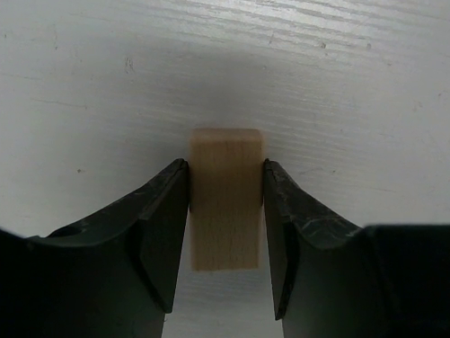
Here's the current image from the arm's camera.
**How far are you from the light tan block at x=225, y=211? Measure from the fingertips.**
Approx. 0.7 in

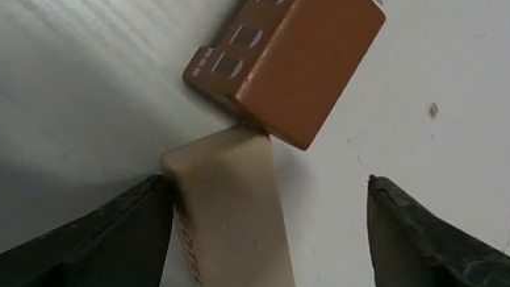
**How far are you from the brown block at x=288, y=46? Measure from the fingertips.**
Approx. 1.7 in

